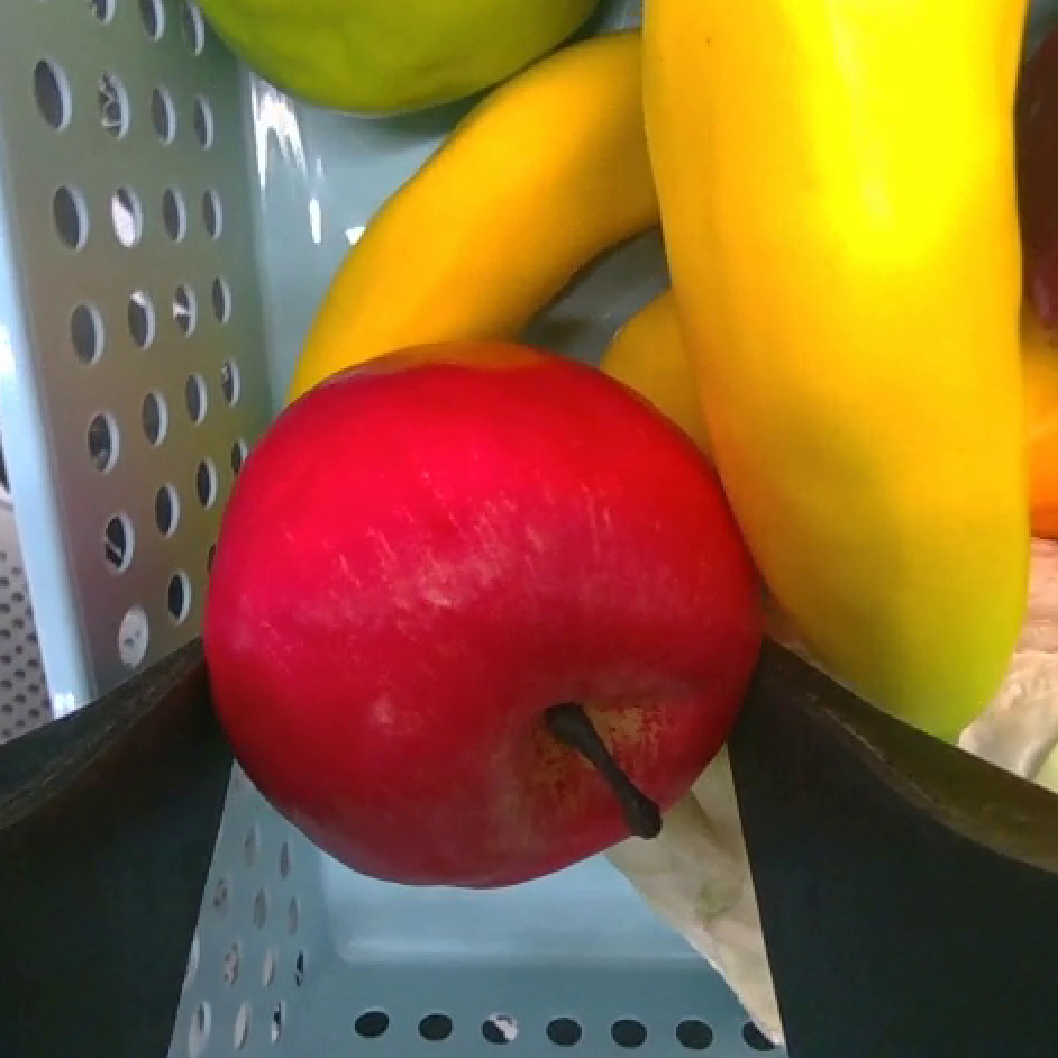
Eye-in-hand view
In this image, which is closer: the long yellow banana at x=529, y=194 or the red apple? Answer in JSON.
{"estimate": "red apple"}
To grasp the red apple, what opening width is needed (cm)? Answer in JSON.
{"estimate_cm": 6.7}
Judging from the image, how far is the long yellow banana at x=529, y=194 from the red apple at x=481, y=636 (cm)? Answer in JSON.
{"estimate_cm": 7.8}
